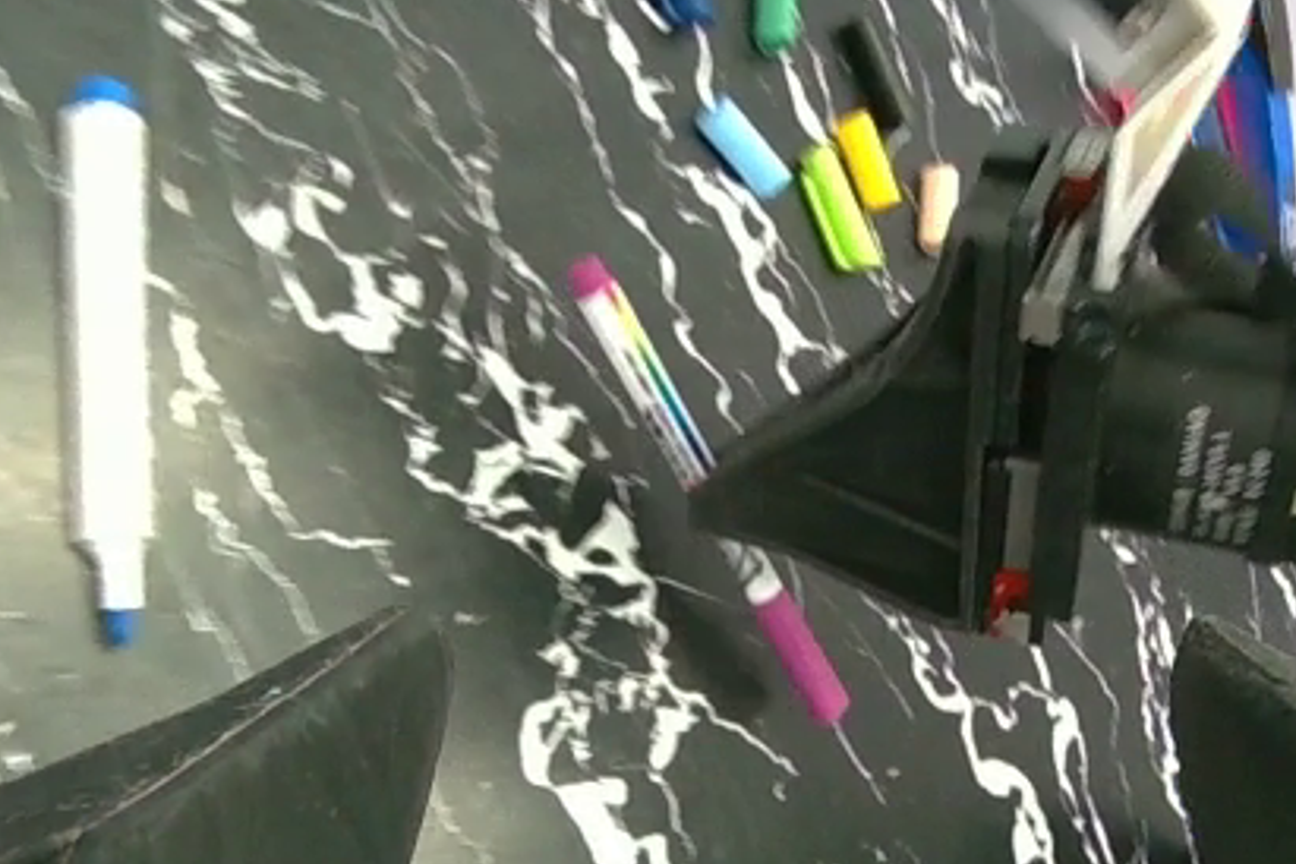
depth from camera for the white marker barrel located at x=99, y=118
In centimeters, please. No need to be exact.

Approx. 24 centimeters

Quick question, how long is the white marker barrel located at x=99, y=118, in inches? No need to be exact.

Approx. 4 inches

